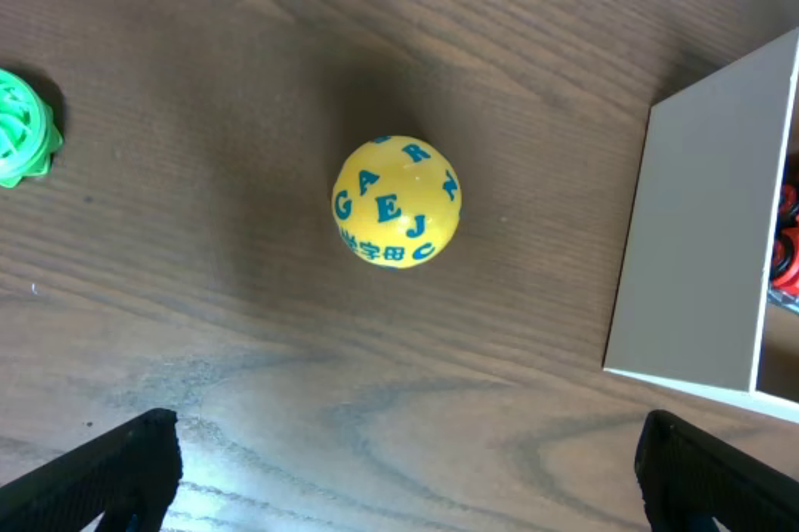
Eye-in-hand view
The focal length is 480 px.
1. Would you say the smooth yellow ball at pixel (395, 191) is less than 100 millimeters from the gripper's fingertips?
nope
